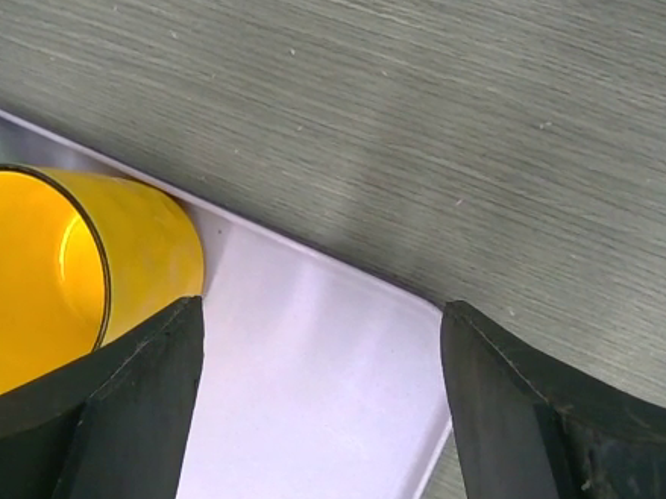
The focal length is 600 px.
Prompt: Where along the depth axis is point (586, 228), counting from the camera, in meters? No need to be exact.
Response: About 0.25 m from the camera.

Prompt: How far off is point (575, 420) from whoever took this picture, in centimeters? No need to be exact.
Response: 7 cm.

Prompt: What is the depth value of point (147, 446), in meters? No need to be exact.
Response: The camera is 0.10 m from point (147, 446).

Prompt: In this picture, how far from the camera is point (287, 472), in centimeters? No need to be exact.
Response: I'd estimate 29 cm.

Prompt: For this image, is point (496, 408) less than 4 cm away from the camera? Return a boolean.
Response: False

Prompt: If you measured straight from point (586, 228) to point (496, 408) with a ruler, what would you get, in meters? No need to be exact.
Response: Around 0.17 m.

